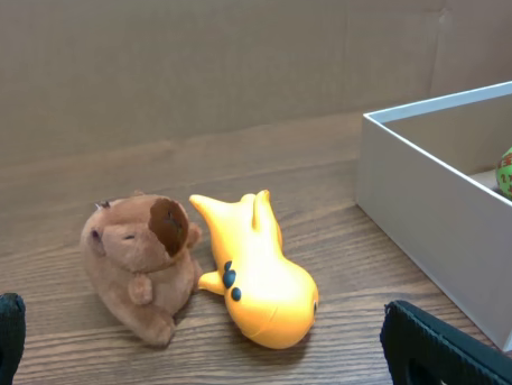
**Question:** Suppose the brown plush animal leans over sideways onto the yellow toy. Which side of the brown plush animal should be propped, right or left, camera's view? Return JSON.
**Answer:** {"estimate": "right"}

**Question:** Splitting the picture with one vertical line so the brown plush animal and the yellow toy land on different sides, which side gets the yellow toy: right or left? Return JSON.
**Answer:** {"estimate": "right"}

